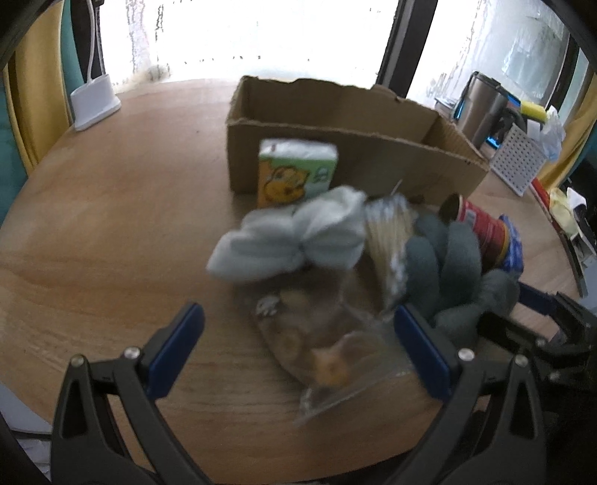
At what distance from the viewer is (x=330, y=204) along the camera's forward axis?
11.8 centimetres

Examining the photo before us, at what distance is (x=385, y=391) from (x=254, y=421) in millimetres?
82

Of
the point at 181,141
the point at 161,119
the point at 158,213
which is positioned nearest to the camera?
the point at 158,213

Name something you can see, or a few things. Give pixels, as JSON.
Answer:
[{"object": "clear bag", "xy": [328, 351]}]

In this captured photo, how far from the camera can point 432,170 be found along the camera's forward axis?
6.15 inches

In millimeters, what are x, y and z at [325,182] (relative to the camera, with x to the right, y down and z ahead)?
(17, -36, 140)

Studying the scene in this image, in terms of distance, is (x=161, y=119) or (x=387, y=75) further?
(x=387, y=75)

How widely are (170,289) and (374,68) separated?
641mm

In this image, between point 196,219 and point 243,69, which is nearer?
point 196,219

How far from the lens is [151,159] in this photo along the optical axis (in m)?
0.200

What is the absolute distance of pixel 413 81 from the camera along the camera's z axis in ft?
1.424

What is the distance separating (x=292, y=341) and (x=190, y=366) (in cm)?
6.4

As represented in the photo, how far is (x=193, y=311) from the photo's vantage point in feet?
0.317

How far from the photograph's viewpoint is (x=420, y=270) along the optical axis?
0.421ft

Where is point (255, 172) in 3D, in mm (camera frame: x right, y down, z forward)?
(-31, -50, 162)

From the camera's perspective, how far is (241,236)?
120mm

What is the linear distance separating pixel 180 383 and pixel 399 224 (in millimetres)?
179

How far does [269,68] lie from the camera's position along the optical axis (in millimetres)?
433
